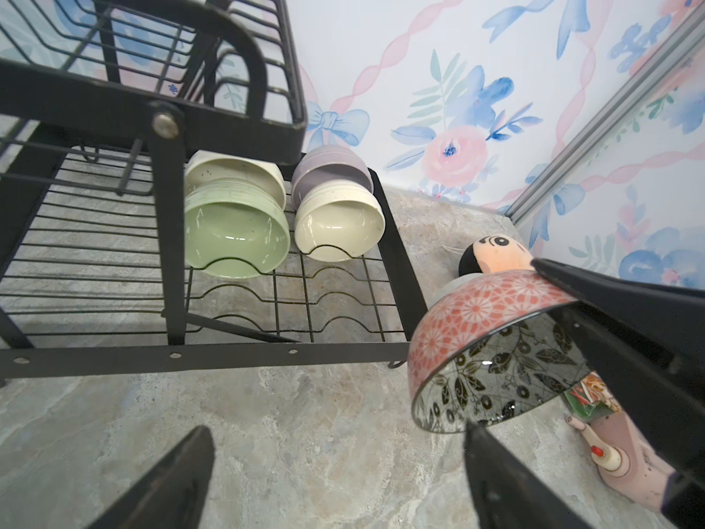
Operator: Measure how far pixel x=393, y=435 and pixel x=363, y=470 are from each other. (in centimeters) Reply in plain English.
Robot: Estimated: 4.8 centimeters.
Operator: how far away is pixel x=174, y=427 from the camera in this shot
(in centimeters) Reply in plain English.
Robot: I'd say 25.0 centimeters.
Operator: Measured from the camera, is pixel x=453, y=88 farther than pixel x=427, y=32? Write 1 for yes and 0 for no.
Robot: 1
